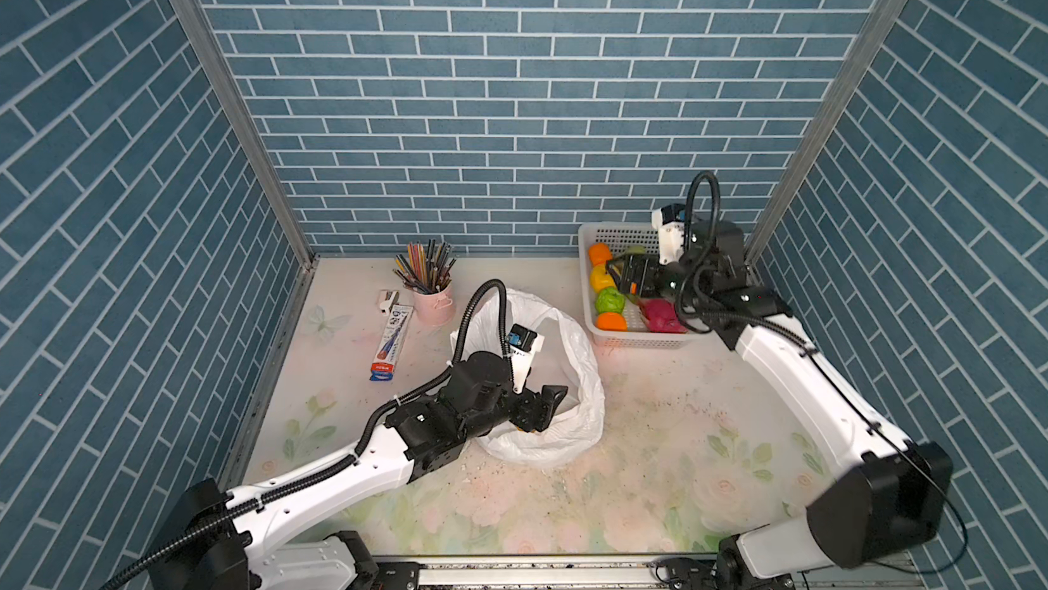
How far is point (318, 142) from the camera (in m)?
1.01
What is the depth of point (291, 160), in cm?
105.4
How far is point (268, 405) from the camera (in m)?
0.97
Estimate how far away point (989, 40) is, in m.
0.65
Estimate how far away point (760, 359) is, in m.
0.55
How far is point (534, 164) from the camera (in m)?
1.06
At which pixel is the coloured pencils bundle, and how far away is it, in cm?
(417, 265), 103.0 cm
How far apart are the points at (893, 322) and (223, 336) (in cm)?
123.2
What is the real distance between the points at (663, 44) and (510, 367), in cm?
67.2
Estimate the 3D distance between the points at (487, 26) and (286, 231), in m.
0.71
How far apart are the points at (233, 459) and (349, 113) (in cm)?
73.8
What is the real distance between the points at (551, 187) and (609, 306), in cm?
31.1
